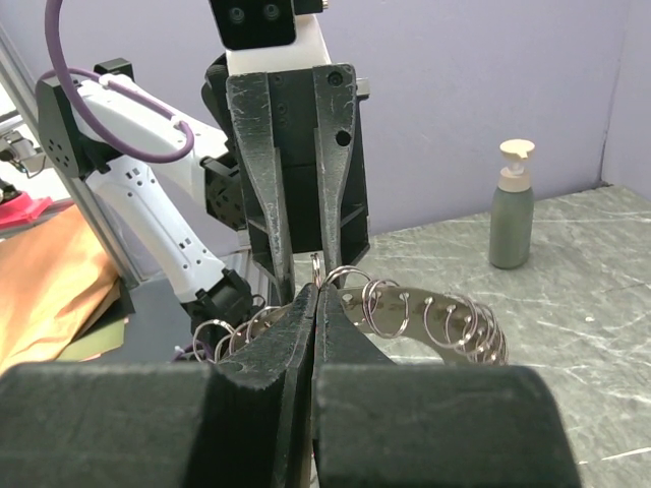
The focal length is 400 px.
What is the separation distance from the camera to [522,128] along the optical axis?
0.79 metres

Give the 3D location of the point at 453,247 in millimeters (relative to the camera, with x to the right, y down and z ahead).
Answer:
(227, 11, 756)

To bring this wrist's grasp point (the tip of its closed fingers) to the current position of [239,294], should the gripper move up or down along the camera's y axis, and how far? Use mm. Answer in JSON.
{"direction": "down", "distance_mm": 54}

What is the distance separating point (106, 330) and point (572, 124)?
0.98 metres

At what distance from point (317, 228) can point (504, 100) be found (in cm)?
66.5

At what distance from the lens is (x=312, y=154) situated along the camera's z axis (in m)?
0.22

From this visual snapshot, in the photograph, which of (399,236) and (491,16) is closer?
(491,16)

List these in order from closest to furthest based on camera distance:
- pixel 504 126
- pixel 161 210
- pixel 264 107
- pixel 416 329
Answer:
pixel 416 329
pixel 264 107
pixel 161 210
pixel 504 126

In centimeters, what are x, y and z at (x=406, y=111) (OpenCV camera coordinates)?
(13.6, -24.2, 73.8)

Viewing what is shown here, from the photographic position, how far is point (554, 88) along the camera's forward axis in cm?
75.0

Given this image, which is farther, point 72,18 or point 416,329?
point 72,18

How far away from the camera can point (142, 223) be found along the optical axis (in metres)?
0.50

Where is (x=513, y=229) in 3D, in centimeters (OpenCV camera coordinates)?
(28.5, -2.0, 63.1)

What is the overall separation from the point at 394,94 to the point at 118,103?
18.75 inches

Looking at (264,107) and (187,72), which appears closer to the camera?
(264,107)

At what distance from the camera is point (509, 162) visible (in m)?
0.59

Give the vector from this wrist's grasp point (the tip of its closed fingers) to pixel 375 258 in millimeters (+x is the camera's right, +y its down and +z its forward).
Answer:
(88, 14, 623)

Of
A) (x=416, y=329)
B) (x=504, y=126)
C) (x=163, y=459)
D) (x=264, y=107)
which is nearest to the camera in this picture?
(x=163, y=459)

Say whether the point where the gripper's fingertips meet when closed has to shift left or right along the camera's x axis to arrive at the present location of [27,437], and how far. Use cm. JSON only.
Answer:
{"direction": "left", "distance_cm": 1.8}

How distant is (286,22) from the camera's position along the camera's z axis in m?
0.21

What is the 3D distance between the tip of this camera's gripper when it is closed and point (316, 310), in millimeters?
35

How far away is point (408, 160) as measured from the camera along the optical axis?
791 mm

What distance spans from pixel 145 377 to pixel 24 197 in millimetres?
1519

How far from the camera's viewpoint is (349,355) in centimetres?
8.1

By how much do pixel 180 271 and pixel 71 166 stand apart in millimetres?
172

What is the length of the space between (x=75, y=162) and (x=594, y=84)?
872 millimetres

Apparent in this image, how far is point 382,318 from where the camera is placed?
16.1 centimetres
